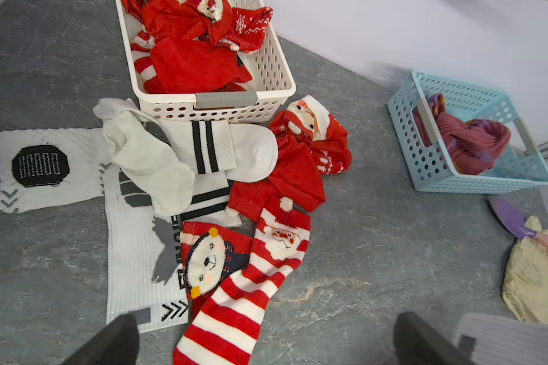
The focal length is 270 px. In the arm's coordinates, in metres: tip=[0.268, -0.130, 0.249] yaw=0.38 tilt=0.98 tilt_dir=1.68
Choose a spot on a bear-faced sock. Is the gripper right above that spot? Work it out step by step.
Bear-faced sock: at (210, 261)
Going straight down, the gripper lands at: (184, 322)
Offset right in the picture: about 0.021 m
Offset up in the picture: about 0.057 m
Picture right, in the arm's axes = (cos(yaw), sin(yaw)) = (cos(0.38), sin(0.38)) = (0.929, 0.371)
Picture up, in the arm's axes = (-sin(yaw), cos(yaw)) = (-0.371, 0.929)
Move = offset right * picture right + offset up * picture up = 0.021 * (0.929, 0.371) + 0.057 * (-0.371, 0.929) = (-0.002, 0.061) m
Target = tip + move = (0.268, -0.130) + (-0.002, 0.061) = (0.266, -0.069) m
Distance to move = sqrt((-0.002)^2 + 0.061^2) = 0.061 m
Lined up (within 0.02 m)? 0.061 >= 0.02, so no
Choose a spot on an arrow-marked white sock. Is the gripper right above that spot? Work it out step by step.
Arrow-marked white sock: at (137, 265)
Going straight down, the gripper lands at: (184, 322)
Offset right in the picture: about -0.056 m
Offset up in the picture: about 0.052 m
Picture right, in the arm's axes = (cos(yaw), sin(yaw)) = (cos(0.38), sin(0.38)) = (0.929, 0.371)
Picture up, in the arm's axes = (-sin(yaw), cos(yaw)) = (-0.371, 0.929)
Move = offset right * picture right + offset up * picture up = -0.056 * (0.929, 0.371) + 0.052 * (-0.371, 0.929) = (-0.071, 0.028) m
Target = tip + move = (0.268, -0.130) + (-0.071, 0.028) = (0.197, -0.102) m
Distance to move = sqrt((-0.071)^2 + 0.028^2) = 0.076 m
Lined up (within 0.02 m)? 0.076 >= 0.02, so no
